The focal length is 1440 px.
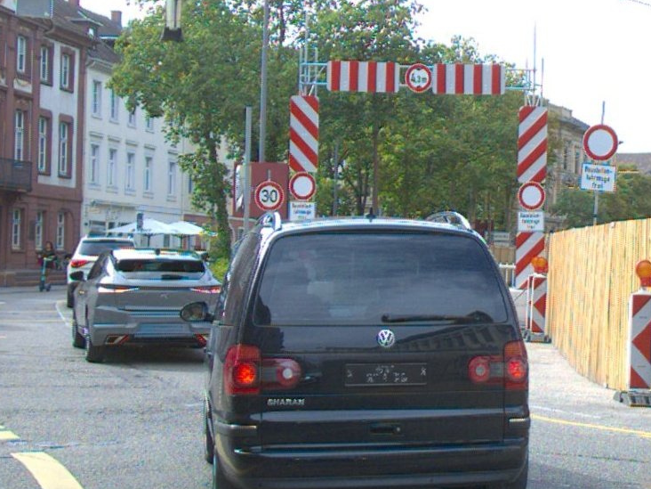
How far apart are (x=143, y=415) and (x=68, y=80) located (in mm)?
57695

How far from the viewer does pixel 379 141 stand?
179 ft

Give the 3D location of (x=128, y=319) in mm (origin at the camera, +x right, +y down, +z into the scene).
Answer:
(-2457, 903, 18748)

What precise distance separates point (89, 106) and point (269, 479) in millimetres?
66362

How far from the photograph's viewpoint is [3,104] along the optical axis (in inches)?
2458

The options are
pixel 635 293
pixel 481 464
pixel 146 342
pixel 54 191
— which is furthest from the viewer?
pixel 54 191

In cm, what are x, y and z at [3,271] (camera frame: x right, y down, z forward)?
(-1324, 105, 6263)

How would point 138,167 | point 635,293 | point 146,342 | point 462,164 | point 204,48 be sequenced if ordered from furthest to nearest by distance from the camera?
point 138,167
point 462,164
point 204,48
point 146,342
point 635,293

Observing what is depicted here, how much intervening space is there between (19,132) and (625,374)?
166ft

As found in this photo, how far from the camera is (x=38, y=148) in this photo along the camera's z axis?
66.2 m

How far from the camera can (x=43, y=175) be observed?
66.9m

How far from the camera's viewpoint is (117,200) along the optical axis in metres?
76.3

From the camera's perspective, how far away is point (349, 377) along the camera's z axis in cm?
705

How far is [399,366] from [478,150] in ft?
199

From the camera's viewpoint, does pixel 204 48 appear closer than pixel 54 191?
Yes

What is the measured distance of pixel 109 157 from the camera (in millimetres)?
75042

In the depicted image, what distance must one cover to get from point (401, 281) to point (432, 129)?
4830 cm

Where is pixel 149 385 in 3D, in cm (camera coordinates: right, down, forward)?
(-197, 153, 1690)

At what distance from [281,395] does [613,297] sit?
37.0 feet

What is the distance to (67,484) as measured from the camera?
33.6 feet

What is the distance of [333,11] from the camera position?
52603mm

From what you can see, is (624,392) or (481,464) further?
(624,392)

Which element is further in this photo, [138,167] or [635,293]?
[138,167]
